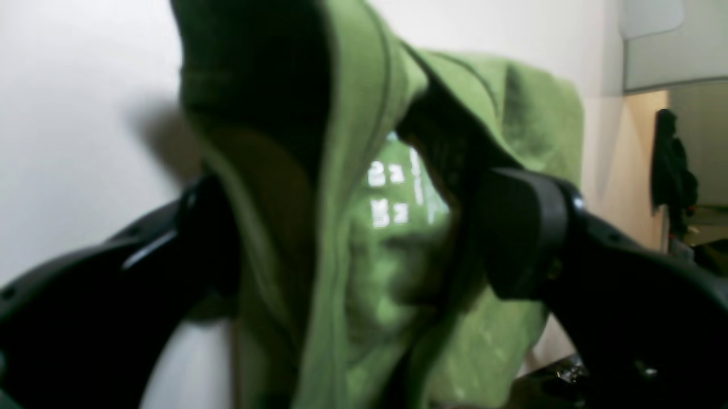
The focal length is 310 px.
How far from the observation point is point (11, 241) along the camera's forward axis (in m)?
0.07

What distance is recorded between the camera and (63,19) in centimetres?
7.4
